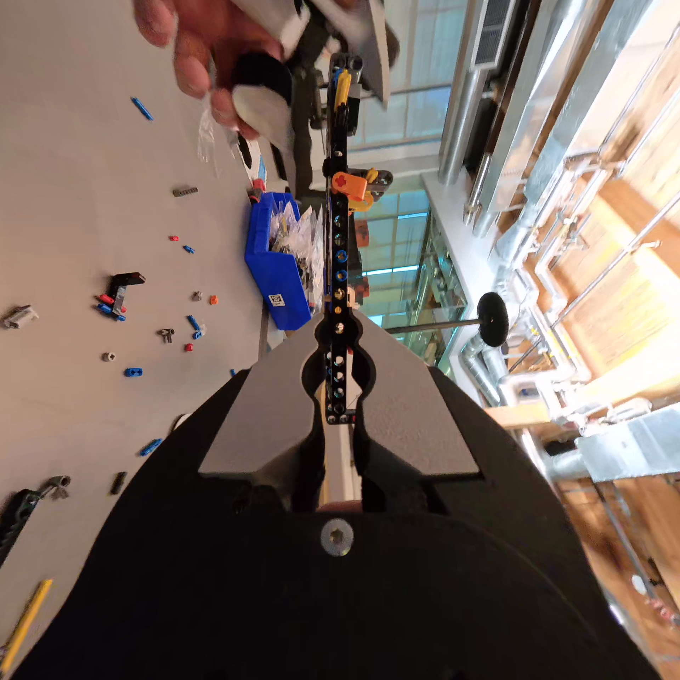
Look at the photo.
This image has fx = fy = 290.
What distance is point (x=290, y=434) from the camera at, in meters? 0.07 meters.
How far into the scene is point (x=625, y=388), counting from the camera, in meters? 2.14 meters.
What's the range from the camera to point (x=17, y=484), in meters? 0.16 meters.
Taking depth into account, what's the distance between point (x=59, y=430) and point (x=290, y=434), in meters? 0.21 meters.
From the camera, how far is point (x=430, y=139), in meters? 4.86 meters.
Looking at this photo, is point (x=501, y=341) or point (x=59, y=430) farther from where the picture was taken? Point (x=501, y=341).
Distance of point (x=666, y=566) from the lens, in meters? 2.35 meters.
